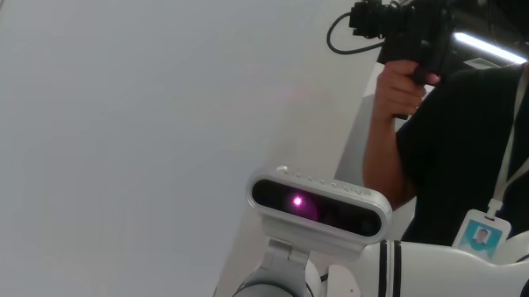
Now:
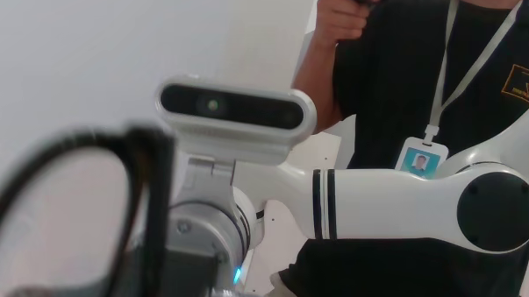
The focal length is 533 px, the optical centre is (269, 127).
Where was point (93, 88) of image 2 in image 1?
[172, 137]
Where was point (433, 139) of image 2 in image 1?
[496, 214]
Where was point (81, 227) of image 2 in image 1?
[147, 264]
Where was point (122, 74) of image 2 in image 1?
[199, 126]
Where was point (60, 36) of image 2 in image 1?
[149, 89]
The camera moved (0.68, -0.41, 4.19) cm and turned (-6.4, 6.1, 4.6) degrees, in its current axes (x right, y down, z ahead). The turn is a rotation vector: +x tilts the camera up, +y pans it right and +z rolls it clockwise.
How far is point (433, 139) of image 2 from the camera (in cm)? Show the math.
Same point in image 1: (496, 214)
Lens distortion: small
Corrected for the turn = (496, 214) rotated by (6.4, -6.1, -4.6) degrees = (433, 136)
Parallax in y = 136 - 139 = -3 px, too small to triangulate
Estimated depth ≈ 76.4 cm
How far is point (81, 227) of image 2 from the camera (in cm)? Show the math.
Same point in image 1: (147, 264)
Lens distortion: small
Corrected for the turn = (147, 264) rotated by (6.4, -6.1, -4.6) degrees = (98, 217)
Parallax in x = 98 - 81 = 17 px
Pixels from centre = 98 - 269 = -171 px
Depth = (focal length · move right - pixels from centre · move ahead) / parallax = (533 · 0.68 - (-171) · 4.19) / 17 = (362.44 - (-716.49)) / 17 = 1078.93 / 17 = 63.5 cm
